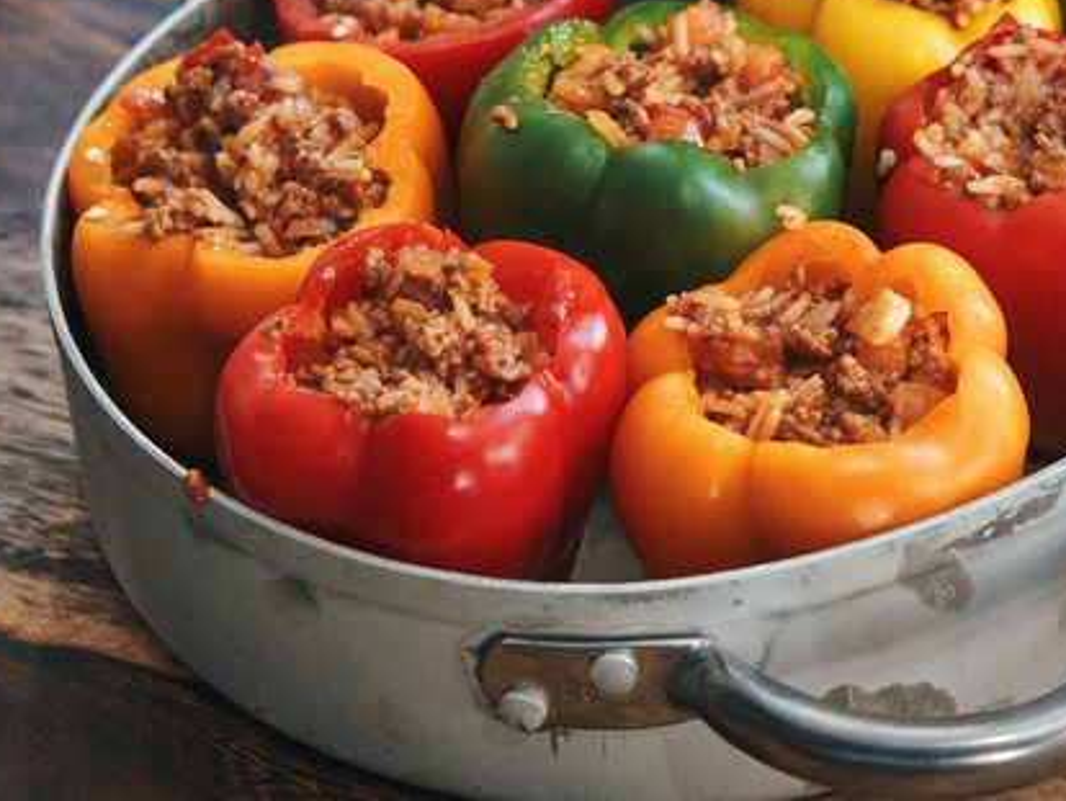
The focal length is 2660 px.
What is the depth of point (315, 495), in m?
0.535
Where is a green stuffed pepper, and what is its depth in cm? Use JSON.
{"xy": [657, 142], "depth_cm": 59.4}
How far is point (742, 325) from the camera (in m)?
0.558
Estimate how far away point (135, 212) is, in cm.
59.3
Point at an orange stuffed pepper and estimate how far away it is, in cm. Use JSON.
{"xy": [235, 204], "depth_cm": 59.5}
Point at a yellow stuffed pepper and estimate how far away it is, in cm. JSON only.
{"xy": [876, 21], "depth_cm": 64.0}
